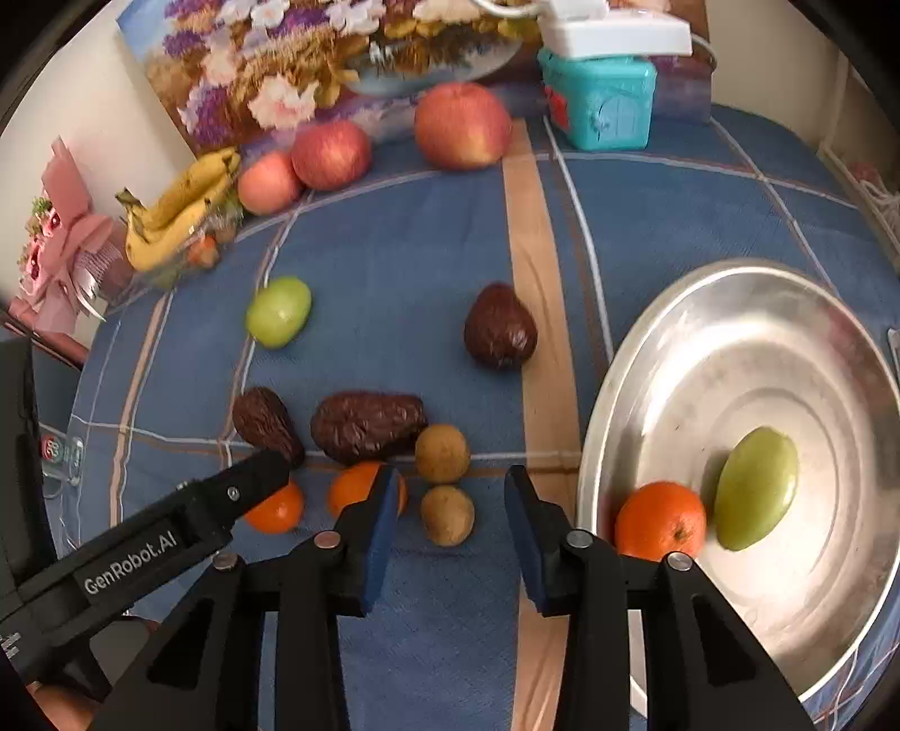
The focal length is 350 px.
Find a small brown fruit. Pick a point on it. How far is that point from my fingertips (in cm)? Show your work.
Where the fingertips would meet: at (451, 481), depth ~ 12.9 cm
Small brown fruit: at (448, 515), depth ~ 13.5 cm
Ahead = object depth - fingertip depth = 13.5 - 12.9 = 0.6 cm
Right of the fingertips ~ -0.1 cm
Down from the fingertips ~ 1.7 cm
Total distance = sqrt(ahead**2 + right**2 + down**2) = sqrt(0.6**2 + (-0.1)**2 + 1.7**2) = 1.8 cm
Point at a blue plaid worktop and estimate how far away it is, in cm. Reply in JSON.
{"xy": [394, 225], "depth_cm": 22.4}
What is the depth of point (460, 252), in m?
0.197
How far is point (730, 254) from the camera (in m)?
0.147
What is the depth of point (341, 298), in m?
0.215
